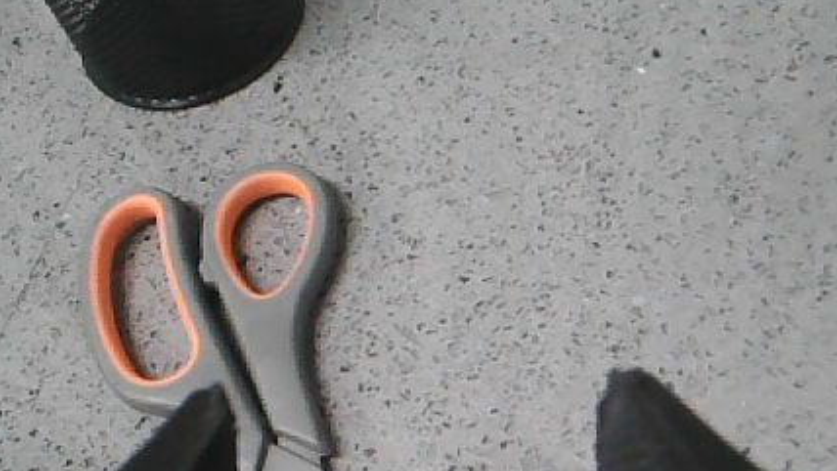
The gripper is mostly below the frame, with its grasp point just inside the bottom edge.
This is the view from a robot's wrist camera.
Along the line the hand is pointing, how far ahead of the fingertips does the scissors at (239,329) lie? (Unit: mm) Approximately 134 millimeters.
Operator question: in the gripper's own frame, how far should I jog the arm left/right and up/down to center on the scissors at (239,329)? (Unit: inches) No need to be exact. It's 2 inches left and 2 inches down.
